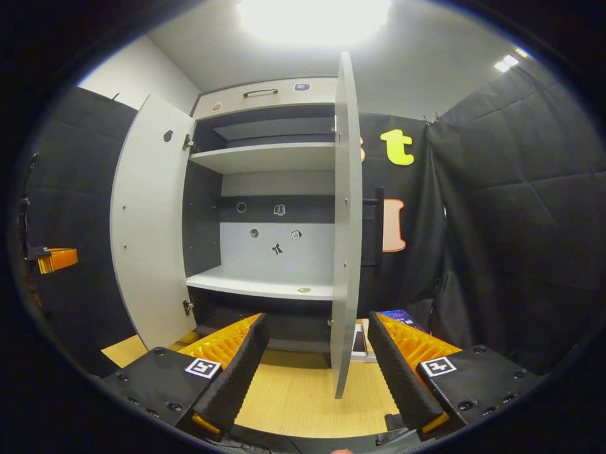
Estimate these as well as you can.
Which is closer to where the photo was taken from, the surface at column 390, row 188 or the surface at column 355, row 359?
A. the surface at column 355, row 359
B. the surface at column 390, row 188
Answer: A
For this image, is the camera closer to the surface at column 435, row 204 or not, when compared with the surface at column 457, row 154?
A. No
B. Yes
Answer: A
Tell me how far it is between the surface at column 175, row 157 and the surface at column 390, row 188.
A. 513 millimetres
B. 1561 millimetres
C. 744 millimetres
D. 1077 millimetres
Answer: D
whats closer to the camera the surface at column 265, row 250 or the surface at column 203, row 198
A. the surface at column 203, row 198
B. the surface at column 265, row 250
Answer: A
